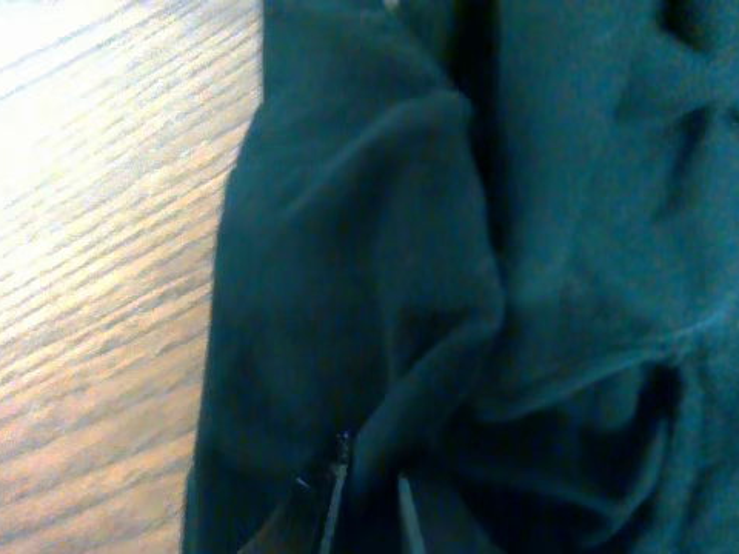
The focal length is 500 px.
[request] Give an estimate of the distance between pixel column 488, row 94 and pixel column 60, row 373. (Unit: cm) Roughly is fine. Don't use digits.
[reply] fifteen centimetres
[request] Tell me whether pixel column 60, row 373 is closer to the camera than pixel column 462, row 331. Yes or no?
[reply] no
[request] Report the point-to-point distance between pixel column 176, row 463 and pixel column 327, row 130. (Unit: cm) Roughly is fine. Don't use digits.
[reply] eleven centimetres
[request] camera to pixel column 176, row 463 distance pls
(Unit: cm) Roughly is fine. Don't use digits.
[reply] fourteen centimetres
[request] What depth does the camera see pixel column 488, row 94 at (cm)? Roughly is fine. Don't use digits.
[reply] fourteen centimetres
